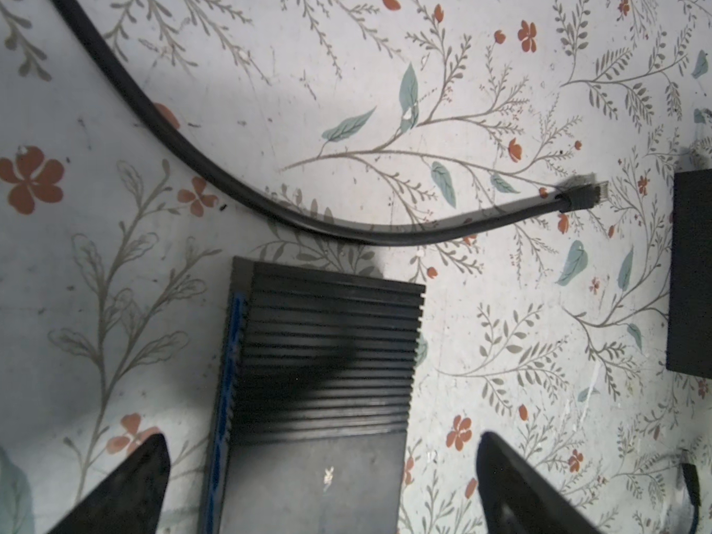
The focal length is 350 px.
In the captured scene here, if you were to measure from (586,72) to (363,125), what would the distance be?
17.1cm

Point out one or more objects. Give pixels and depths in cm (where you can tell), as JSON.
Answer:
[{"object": "thick cable", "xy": [200, 157]}, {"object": "switch", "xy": [320, 363], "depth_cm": 11.4}]

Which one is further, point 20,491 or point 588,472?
point 588,472

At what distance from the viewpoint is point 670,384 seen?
0.30 meters

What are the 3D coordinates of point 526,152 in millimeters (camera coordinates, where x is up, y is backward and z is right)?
(60, -203, 93)

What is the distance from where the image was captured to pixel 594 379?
24.5cm

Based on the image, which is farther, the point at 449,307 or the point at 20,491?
the point at 449,307

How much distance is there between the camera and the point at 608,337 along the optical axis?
25.2 cm

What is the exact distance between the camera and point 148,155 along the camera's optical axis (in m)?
0.11

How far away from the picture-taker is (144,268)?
4.25 inches

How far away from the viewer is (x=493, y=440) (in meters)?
0.09

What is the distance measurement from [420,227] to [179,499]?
13.7 cm

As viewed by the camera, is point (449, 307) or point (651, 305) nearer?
point (449, 307)

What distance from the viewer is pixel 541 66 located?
0.21 meters

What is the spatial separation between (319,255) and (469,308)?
87 mm

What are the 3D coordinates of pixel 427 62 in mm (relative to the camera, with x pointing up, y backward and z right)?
(89, -164, 32)

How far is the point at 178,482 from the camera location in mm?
117
